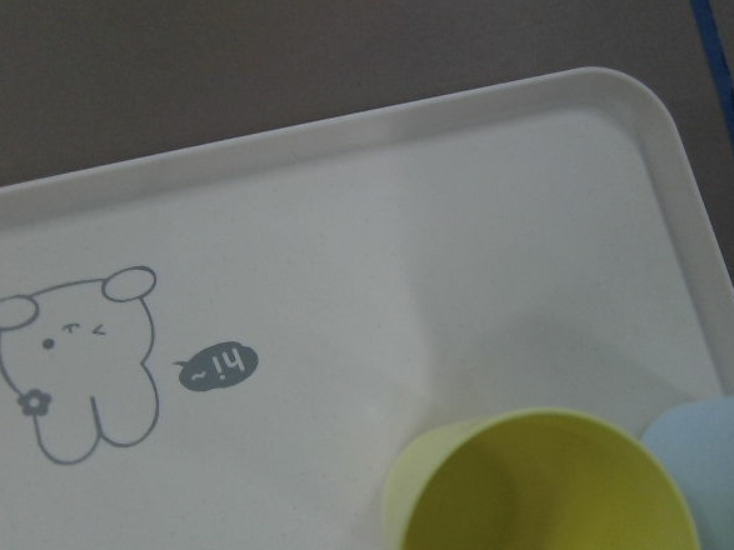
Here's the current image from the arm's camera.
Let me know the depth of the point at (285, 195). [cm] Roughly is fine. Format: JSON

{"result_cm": 23}

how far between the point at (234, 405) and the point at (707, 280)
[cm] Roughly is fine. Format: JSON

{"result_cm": 20}

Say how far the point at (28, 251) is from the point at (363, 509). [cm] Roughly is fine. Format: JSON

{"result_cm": 15}

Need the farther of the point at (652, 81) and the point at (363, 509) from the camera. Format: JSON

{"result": "point at (652, 81)"}

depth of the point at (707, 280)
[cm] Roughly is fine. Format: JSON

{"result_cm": 24}

